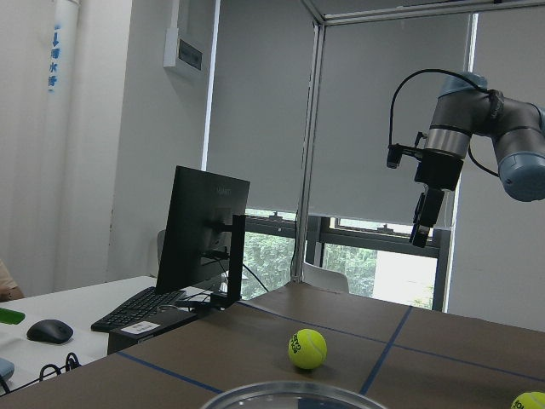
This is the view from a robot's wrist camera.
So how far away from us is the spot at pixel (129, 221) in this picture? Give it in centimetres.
Its depth is about 228.8 cm.

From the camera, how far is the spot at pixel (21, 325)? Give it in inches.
Somewhere near 39.6 in.

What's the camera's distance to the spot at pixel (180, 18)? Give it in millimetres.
The spot at pixel (180, 18) sits about 2460 mm away.

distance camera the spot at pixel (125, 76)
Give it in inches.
The camera is 84.7 in from the spot at pixel (125, 76).

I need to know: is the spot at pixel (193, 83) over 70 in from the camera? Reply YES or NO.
YES

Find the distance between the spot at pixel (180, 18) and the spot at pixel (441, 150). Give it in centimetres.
Around 223.9 cm.

